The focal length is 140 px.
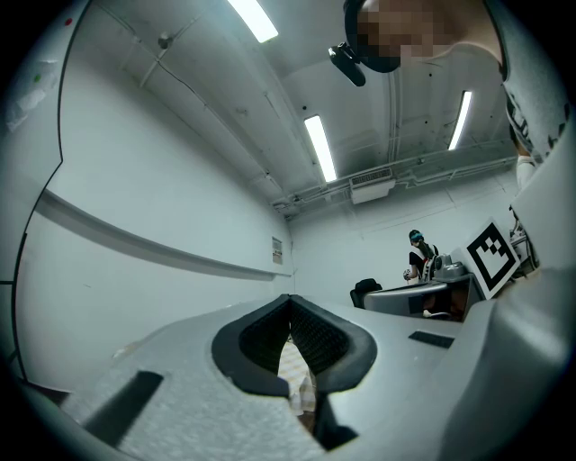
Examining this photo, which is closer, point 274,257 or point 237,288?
point 237,288

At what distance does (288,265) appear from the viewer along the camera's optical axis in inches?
122.39

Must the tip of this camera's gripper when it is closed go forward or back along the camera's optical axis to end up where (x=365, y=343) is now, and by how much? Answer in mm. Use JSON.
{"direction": "back", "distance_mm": 62}

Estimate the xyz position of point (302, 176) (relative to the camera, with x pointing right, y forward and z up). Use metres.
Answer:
(0.309, 2.772, 1.083)

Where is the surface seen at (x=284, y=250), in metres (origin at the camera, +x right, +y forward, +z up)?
(-0.081, 3.117, -0.540)

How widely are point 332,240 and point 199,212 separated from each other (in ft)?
8.929

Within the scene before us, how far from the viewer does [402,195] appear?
268.9 cm

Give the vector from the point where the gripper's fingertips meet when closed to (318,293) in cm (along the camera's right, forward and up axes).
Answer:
(65.5, 269.1, -140.5)

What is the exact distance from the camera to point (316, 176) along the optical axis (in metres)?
2.512

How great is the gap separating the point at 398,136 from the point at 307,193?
7.442 ft

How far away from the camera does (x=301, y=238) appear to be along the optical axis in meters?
3.444

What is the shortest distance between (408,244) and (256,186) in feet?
11.344

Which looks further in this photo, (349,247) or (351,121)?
(349,247)

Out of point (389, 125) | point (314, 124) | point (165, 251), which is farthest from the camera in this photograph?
point (389, 125)

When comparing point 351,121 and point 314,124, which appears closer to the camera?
point 314,124

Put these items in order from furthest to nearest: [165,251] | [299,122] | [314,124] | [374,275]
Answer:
[374,275] > [299,122] > [314,124] > [165,251]

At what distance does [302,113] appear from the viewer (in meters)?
1.694

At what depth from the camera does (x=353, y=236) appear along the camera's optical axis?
292.9 cm

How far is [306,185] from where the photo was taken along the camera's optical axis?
2.994 m

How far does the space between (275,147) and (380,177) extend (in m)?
2.076

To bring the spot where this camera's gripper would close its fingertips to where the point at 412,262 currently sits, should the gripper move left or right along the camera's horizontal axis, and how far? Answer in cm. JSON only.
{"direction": "right", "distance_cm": 156.7}

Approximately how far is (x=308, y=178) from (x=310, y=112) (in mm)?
1347

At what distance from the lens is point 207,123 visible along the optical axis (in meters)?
1.398

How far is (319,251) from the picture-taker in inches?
123.17

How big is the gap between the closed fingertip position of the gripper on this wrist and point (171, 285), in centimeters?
153.9

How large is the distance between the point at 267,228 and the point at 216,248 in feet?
4.275

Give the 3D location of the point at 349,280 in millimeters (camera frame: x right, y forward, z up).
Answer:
(1311, 2645, -1133)
